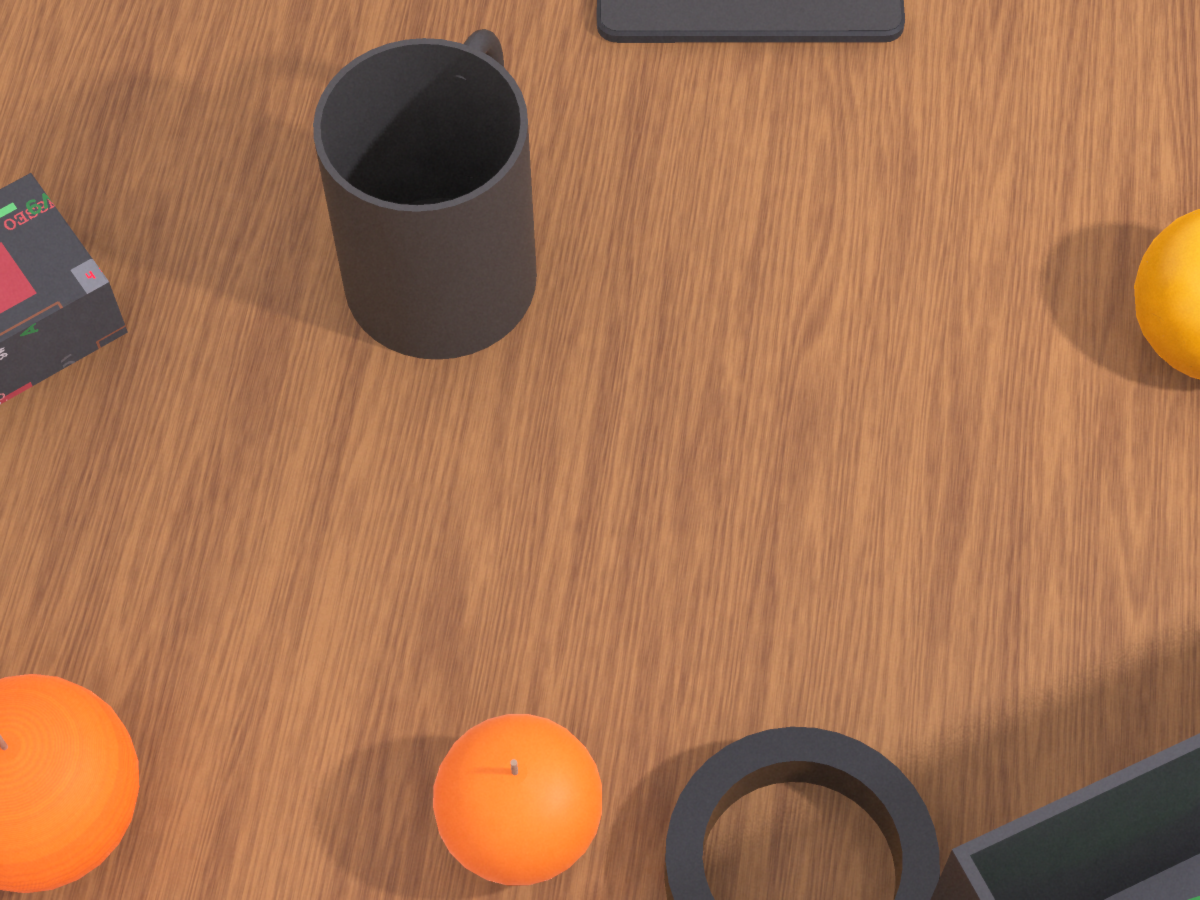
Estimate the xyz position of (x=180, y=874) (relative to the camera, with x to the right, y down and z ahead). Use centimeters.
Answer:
(-16.4, 16.6, 85.1)

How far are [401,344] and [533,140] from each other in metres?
0.13

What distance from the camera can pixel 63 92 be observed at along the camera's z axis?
1.03 m

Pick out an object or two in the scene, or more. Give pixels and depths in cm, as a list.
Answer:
- mug [424,154]: 96.9 cm

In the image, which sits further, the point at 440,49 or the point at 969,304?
the point at 969,304

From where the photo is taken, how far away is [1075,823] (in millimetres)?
706

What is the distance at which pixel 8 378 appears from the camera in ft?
3.09

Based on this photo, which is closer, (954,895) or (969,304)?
(954,895)

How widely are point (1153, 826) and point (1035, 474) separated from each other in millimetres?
207

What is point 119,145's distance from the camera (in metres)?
1.02

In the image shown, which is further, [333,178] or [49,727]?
[333,178]

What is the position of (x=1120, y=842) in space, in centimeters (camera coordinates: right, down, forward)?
(18.2, 13.7, 76.4)

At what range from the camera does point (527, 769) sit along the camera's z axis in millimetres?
808

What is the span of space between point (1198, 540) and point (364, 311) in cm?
37.0

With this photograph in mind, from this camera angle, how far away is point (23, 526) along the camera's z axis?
3.031 ft

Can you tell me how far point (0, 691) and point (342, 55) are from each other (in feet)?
1.23

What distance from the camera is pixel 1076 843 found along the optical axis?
732mm

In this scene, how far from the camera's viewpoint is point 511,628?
0.90 meters
